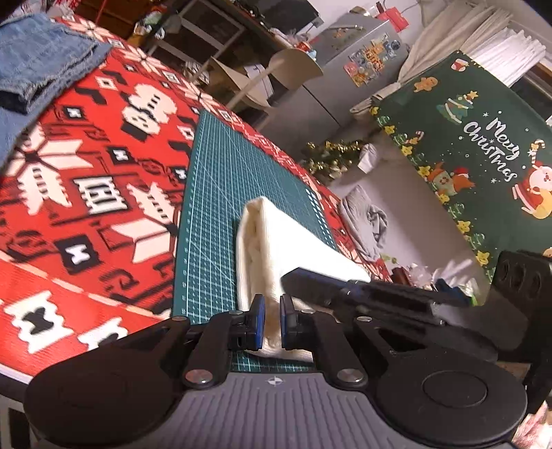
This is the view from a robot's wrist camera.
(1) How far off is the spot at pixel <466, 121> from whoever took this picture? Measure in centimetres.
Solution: 101.5 centimetres.
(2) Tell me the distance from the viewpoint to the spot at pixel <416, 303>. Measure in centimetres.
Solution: 13.7 centimetres.
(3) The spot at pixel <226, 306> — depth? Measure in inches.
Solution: 7.3 inches.
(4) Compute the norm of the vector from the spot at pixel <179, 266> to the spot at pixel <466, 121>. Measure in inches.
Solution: 61.5 inches.
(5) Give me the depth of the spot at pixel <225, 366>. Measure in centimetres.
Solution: 6.3 centimetres.
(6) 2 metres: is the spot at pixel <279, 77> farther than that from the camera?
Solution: No.
